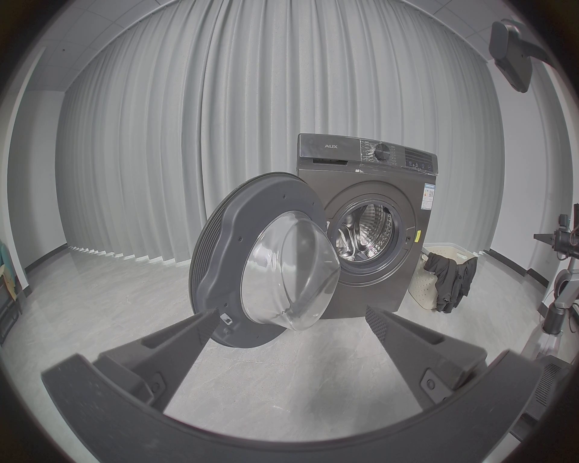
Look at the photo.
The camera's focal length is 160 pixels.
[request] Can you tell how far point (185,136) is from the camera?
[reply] approximately 88.0 cm
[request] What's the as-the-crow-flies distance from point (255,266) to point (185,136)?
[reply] approximately 116.5 cm
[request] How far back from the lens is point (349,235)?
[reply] approximately 88.6 cm
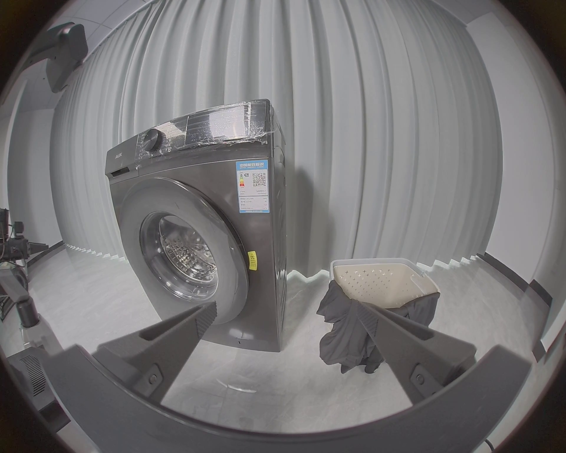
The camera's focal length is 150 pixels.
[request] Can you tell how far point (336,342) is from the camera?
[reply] approximately 34.5 cm
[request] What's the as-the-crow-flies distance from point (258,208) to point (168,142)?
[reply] approximately 27.1 cm
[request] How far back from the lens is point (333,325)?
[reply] approximately 37.9 cm
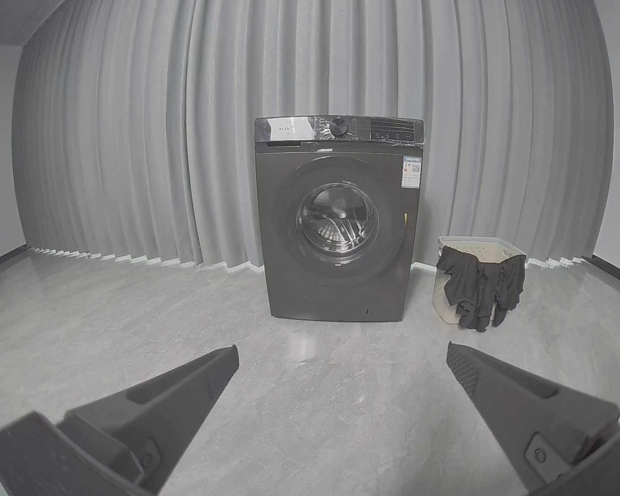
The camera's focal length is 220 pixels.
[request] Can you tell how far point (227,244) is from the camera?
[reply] approximately 146.0 cm
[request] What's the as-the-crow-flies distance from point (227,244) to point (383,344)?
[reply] approximately 112.0 cm
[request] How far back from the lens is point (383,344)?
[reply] approximately 83.7 cm
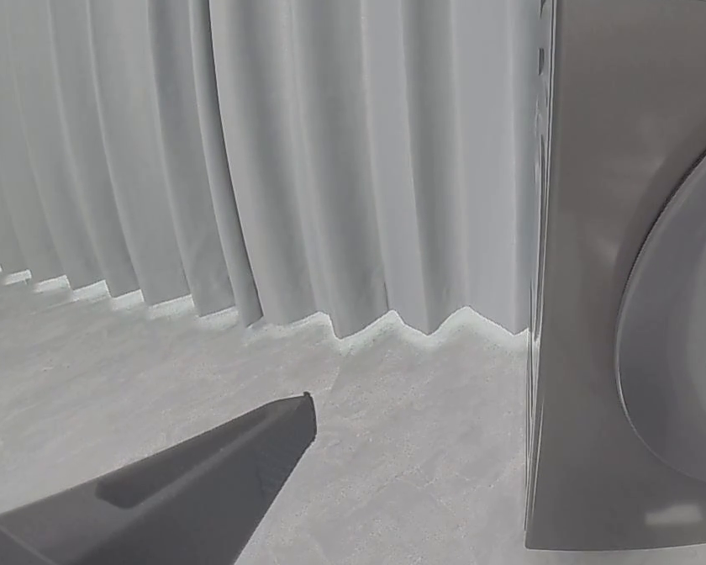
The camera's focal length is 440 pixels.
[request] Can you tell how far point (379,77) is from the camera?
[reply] approximately 78.9 cm
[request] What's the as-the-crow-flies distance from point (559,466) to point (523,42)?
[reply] approximately 66.7 cm
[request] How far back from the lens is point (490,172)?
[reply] approximately 81.4 cm
